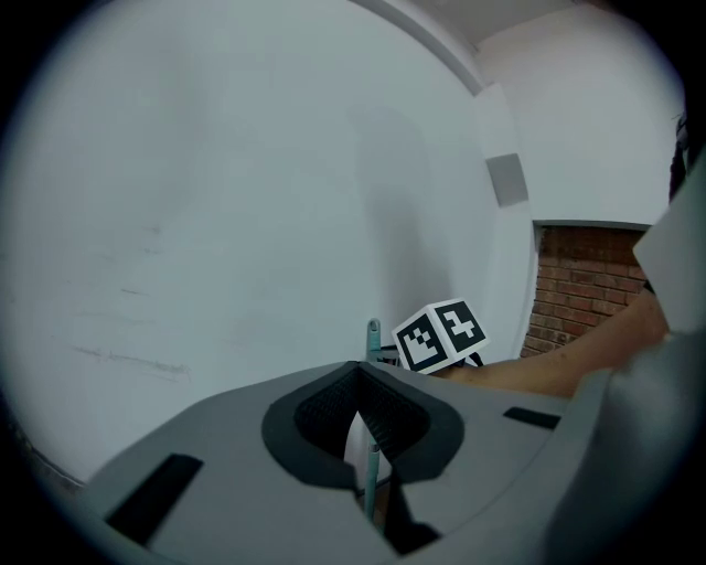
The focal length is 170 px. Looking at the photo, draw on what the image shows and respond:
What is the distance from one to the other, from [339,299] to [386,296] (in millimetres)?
101

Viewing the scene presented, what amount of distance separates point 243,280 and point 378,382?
215mm

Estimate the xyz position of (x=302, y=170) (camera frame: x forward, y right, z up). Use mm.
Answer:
(220, -77, 169)

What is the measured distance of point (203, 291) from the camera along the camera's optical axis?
181mm

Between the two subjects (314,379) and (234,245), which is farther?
(234,245)

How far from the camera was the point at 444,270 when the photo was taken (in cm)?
40.6

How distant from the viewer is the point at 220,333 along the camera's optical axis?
196 mm

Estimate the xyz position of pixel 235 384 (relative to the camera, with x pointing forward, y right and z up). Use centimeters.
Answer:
(21.0, -19.0, -16.6)

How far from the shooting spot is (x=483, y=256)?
0.52m

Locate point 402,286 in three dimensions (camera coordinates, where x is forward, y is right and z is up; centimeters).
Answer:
(34.1, 10.1, -1.0)

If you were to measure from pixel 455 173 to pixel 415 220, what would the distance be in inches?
9.89

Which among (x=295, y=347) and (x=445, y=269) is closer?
(x=295, y=347)

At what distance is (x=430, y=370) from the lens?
0.483 feet

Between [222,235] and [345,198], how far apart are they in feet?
0.64

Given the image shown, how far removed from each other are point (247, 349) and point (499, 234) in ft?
3.01

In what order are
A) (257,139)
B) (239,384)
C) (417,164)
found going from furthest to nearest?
1. (417,164)
2. (239,384)
3. (257,139)

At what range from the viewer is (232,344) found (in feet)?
0.67

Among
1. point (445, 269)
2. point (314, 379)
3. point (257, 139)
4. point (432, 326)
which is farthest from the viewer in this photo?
point (445, 269)

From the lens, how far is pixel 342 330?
288 mm

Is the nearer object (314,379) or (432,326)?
(314,379)

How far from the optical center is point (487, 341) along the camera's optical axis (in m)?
0.15

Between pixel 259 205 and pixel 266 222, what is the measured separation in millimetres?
25

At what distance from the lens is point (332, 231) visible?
0.842 ft
